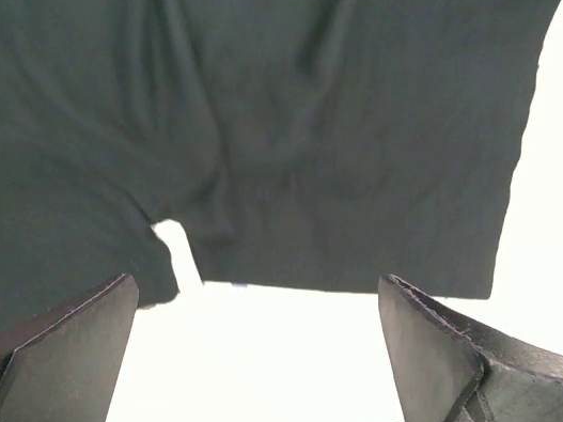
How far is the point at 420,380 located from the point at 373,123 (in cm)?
23.9

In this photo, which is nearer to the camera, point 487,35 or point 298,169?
point 298,169

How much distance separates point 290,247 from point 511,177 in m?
0.221

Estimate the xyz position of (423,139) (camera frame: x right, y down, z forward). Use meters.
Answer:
(0.114, -0.057, 0.335)

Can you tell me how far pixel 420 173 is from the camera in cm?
34.1

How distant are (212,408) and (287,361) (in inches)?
2.66

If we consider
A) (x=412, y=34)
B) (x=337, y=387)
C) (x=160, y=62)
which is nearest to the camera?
(x=160, y=62)

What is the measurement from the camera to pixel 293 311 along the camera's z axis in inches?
12.71

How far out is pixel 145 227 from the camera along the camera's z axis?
0.270m

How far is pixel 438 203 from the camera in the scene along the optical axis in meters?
0.353

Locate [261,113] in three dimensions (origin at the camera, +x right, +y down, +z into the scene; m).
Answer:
(-0.014, -0.066, 0.284)

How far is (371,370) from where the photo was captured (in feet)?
1.191

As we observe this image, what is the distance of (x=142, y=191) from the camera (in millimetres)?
266

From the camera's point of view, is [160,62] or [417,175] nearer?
[160,62]

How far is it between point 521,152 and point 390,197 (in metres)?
0.143

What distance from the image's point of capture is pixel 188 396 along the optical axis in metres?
0.305

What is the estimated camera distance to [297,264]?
316 mm

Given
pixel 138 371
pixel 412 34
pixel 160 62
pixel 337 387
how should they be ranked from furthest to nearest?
pixel 337 387, pixel 412 34, pixel 138 371, pixel 160 62

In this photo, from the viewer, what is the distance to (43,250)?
251 millimetres

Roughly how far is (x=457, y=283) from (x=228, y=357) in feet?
0.712

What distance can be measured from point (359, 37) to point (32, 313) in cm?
28.6

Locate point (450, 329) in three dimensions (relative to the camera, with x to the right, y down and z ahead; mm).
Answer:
(38, 27, 93)
